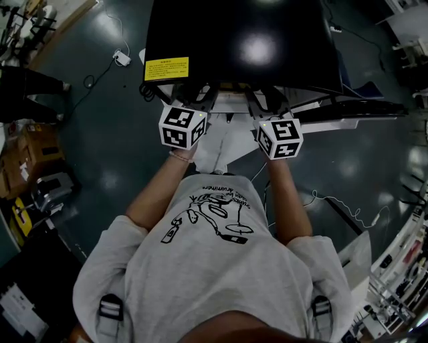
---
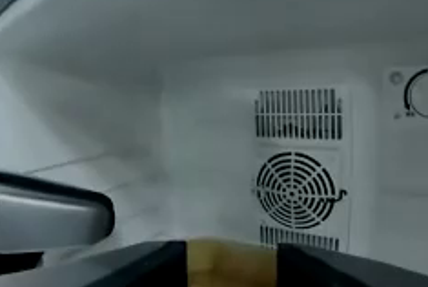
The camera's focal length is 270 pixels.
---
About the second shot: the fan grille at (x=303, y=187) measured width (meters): 0.086
